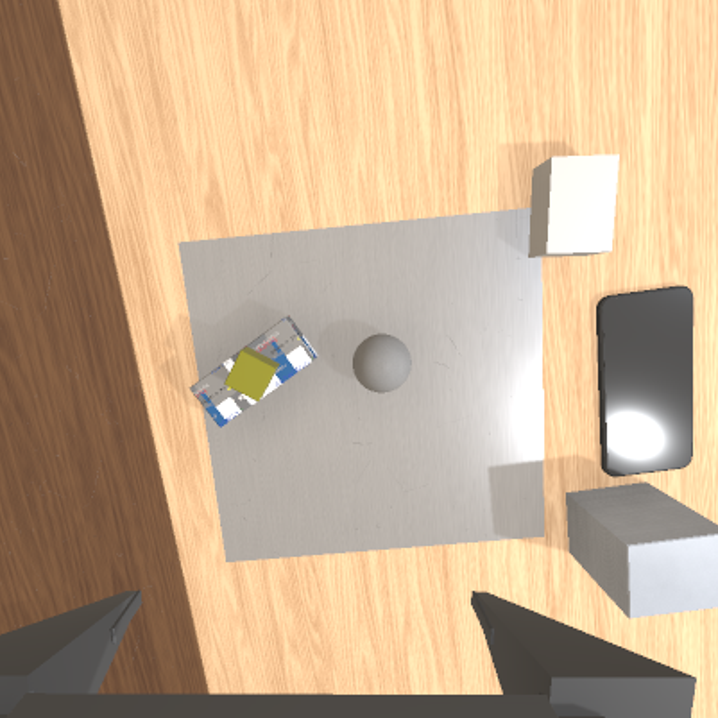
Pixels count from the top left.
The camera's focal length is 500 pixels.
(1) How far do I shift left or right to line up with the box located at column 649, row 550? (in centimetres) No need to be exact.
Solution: right by 21 cm
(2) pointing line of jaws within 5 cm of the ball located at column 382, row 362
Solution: no
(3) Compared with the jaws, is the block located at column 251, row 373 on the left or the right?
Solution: left
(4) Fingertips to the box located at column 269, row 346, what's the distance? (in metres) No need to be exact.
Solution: roughly 0.22 m
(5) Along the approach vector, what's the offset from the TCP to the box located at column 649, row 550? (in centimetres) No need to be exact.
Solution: roughly 15 cm
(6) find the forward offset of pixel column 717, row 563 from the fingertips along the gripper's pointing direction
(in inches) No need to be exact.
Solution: roughly 6 in
